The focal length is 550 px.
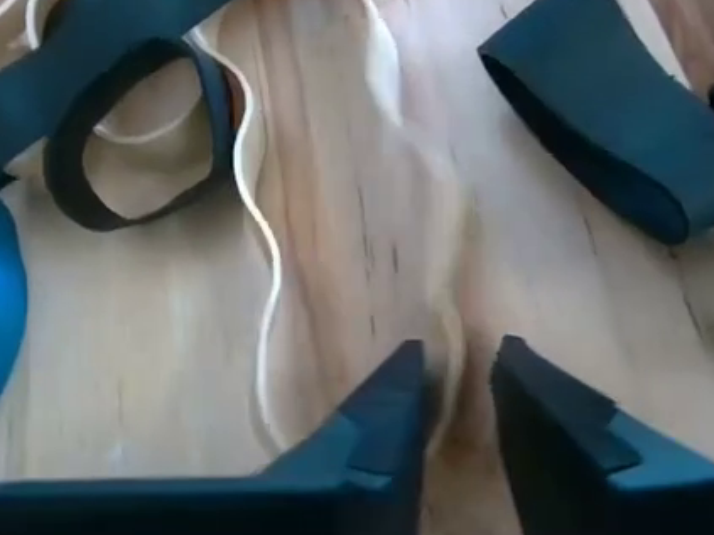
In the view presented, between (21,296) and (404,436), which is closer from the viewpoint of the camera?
(404,436)

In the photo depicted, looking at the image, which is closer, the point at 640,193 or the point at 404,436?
the point at 404,436

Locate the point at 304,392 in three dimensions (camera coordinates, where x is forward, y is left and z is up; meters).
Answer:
(0.123, 0.011, -0.028)

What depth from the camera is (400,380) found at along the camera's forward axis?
8.3 cm

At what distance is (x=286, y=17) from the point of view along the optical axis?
0.158 m

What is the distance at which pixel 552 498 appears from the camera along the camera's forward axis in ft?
0.232

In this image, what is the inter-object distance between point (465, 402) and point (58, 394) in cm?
10.3

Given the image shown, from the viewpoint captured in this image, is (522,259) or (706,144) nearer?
(706,144)

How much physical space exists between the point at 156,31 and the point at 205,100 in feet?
0.064

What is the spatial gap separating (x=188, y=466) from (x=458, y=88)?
0.356 feet

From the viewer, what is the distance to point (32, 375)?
0.492 ft

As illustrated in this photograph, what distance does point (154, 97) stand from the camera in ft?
0.487

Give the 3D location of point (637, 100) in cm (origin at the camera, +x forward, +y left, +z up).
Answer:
(9.6, -5.2, 3.1)

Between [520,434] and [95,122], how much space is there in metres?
0.123

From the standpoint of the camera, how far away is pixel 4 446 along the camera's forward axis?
146 mm

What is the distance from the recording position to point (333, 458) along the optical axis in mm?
61

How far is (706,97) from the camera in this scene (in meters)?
0.111

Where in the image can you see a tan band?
(431, 218)
